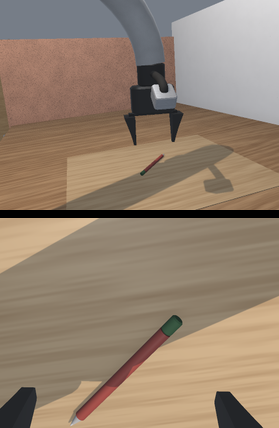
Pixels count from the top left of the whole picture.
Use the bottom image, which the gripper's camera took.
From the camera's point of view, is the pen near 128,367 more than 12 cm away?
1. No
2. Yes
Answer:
2.
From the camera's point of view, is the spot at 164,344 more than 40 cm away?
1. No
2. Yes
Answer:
1.
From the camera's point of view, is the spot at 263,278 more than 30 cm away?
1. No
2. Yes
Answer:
1.
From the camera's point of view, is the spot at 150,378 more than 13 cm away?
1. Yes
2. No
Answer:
1.
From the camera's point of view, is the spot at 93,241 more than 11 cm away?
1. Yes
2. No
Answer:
1.
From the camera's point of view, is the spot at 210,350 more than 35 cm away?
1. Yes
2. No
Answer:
2.
